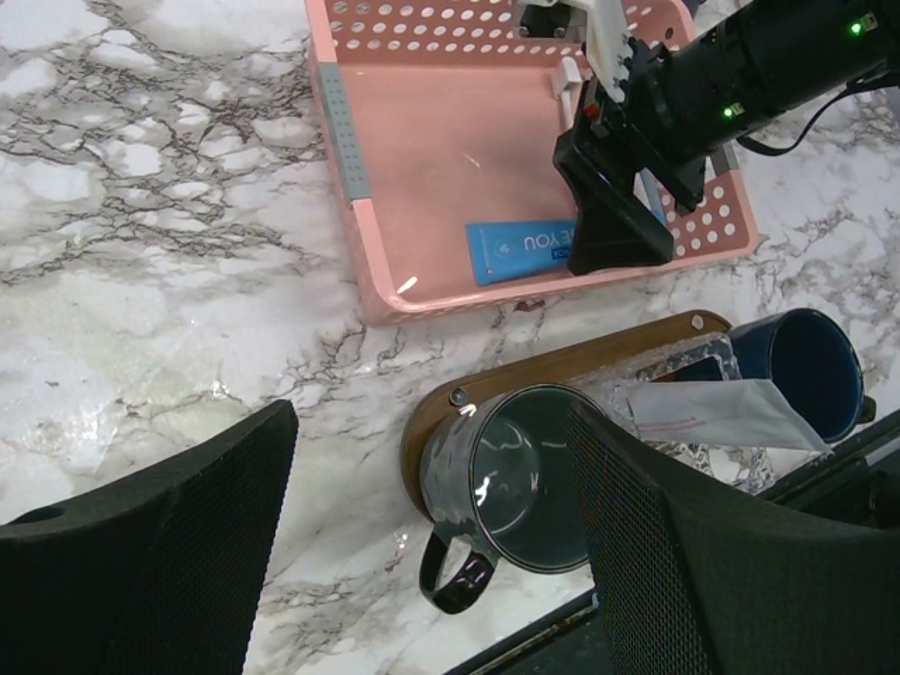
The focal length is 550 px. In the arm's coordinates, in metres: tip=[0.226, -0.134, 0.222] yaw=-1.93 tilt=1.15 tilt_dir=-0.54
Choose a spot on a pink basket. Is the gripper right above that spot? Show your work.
Pink basket: pixel (439, 106)
Spot straight below the gripper: (317, 451)
Offset right in the picture ≈ 0.072 m
Offset up in the picture ≈ 0.257 m
Picture right, in the arm's axes = (cos(yaw), sin(yaw)) = (cos(-1.93), sin(-1.93)) = (-0.352, -0.936)
Picture up, in the arm's axes = (-sin(yaw), cos(yaw)) = (0.936, -0.352)
Move = offset right · picture right + offset up · picture up = 0.072 · (-0.352, -0.936) + 0.257 · (0.936, -0.352) = (0.215, -0.158) m
Target = tip + move = (0.226, -0.134) + (0.215, -0.158) = (0.441, -0.292) m
Length of the move = √(0.215² + (-0.158)²) = 0.267 m
Lined up (within 0.02 m)? 0.267 ≥ 0.02, so no
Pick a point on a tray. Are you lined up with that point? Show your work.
Tray: pixel (580, 359)
Spot straight below the gripper: (317, 451)
Offset right in the picture ≈ 0.175 m
Offset up in the picture ≈ 0.067 m
Picture right, in the arm's axes = (cos(yaw), sin(yaw)) = (cos(-1.93), sin(-1.93)) = (-0.352, -0.936)
Picture up, in the arm's axes = (-sin(yaw), cos(yaw)) = (0.936, -0.352)
Move = offset right · picture right + offset up · picture up = 0.175 · (-0.352, -0.936) + 0.067 · (0.936, -0.352) = (0.001, -0.187) m
Target = tip + move = (0.226, -0.134) + (0.001, -0.187) = (0.227, -0.321) m
Length of the move = √(0.001² + (-0.187)²) = 0.187 m
Lined up (within 0.02 m)? 0.187 ≥ 0.02, so no
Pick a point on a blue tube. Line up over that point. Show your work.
Blue tube: pixel (508, 252)
Spot straight below the gripper: (317, 451)
Offset right in the picture ≈ 0.127 m
Offset up in the picture ≈ 0.145 m
Picture right, in the arm's axes = (cos(yaw), sin(yaw)) = (cos(-1.93), sin(-1.93)) = (-0.352, -0.936)
Picture up, in the arm's axes = (-sin(yaw), cos(yaw)) = (0.936, -0.352)
Move = offset right · picture right + offset up · picture up = 0.127 · (-0.352, -0.936) + 0.145 · (0.936, -0.352) = (0.091, -0.170) m
Target = tip + move = (0.226, -0.134) + (0.091, -0.170) = (0.317, -0.304) m
Length of the move = √(0.091² + (-0.170)²) = 0.193 m
Lined up before the move (within 0.02 m)? 0.193 ≥ 0.02, so no
